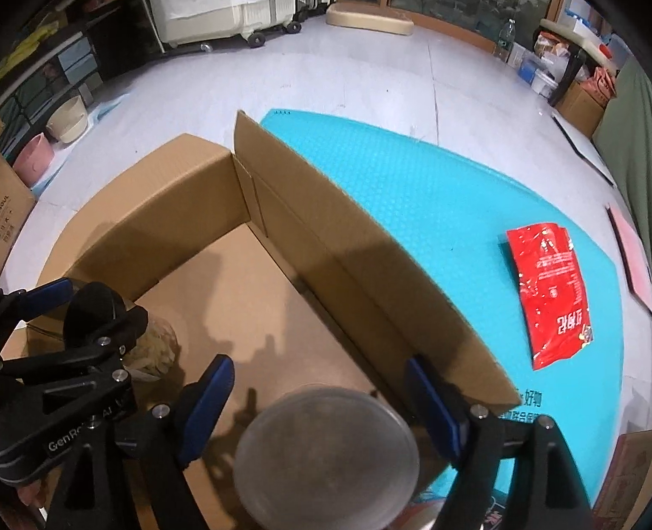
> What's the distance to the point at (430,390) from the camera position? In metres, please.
0.083
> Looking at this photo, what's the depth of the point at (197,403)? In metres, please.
0.071
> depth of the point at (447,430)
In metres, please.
0.064
